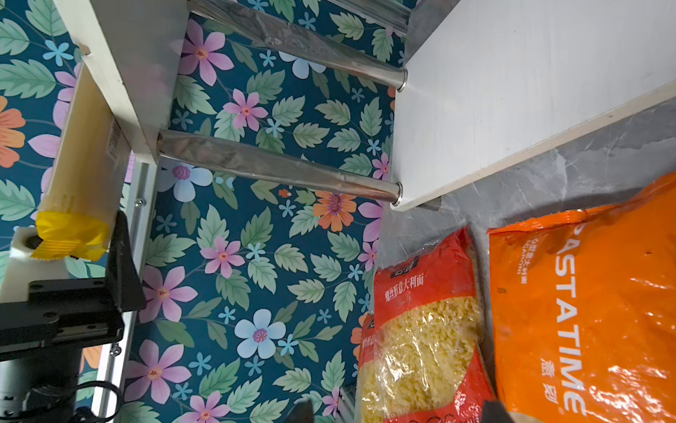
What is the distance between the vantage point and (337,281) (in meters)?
0.700

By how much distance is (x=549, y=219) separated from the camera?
0.846 feet

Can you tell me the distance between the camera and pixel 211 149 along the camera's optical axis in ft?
1.226

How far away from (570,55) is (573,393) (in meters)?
0.220

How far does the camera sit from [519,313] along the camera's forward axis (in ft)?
0.808

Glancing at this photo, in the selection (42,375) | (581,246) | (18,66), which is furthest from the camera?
(18,66)

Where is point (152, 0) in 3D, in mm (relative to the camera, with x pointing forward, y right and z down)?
(270, -128, -140)

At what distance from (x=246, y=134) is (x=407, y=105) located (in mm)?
321

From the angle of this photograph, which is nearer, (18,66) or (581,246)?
(581,246)

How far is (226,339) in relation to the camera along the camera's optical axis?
2.088ft

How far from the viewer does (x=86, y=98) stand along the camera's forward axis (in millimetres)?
264

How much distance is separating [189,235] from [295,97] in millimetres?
302

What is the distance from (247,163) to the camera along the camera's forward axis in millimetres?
387

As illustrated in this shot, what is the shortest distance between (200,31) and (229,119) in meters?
0.139

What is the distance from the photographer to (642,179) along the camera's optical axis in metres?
0.213

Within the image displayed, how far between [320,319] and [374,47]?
1.788 feet

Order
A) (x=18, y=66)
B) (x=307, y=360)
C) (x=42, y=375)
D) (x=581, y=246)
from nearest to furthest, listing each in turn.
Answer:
(x=581, y=246) < (x=42, y=375) < (x=18, y=66) < (x=307, y=360)

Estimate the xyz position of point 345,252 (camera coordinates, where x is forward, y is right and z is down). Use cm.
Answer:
(70.5, 2.4, 8.2)

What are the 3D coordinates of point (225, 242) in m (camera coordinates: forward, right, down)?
(0.638, -0.192, 0.053)

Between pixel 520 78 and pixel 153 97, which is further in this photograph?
pixel 153 97

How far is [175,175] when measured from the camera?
0.612m

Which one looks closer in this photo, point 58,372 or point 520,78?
point 520,78

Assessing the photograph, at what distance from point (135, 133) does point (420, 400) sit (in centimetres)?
36.5
